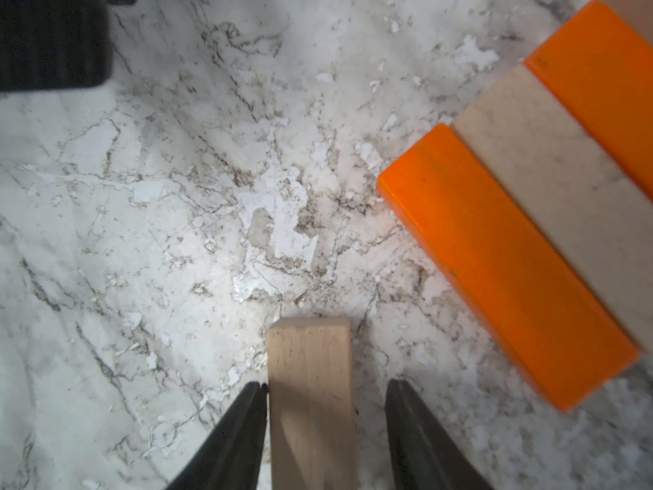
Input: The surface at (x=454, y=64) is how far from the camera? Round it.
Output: 11 centimetres from the camera.
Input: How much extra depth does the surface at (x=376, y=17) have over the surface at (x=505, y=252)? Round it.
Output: Just about 2 centimetres.
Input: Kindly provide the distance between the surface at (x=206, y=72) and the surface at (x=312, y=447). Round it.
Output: That's roughly 14 centimetres.
